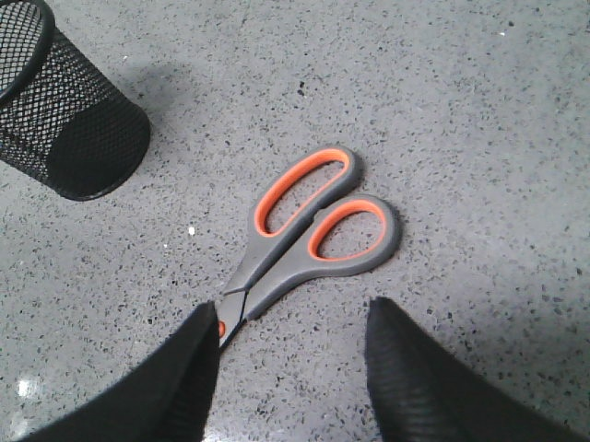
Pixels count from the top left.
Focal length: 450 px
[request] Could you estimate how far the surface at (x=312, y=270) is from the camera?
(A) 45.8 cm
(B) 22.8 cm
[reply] (B)
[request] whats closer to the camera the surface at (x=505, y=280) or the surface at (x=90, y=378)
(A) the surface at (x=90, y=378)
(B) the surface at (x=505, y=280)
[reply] (B)
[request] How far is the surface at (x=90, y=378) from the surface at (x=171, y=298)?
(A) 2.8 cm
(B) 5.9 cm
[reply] (B)
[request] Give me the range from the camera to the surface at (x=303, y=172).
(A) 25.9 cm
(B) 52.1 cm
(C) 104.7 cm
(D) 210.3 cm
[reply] (A)
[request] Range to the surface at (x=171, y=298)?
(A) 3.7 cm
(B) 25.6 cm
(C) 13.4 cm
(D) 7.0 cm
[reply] (B)
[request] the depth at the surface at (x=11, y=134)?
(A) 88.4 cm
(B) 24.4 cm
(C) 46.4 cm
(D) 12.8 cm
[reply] (B)
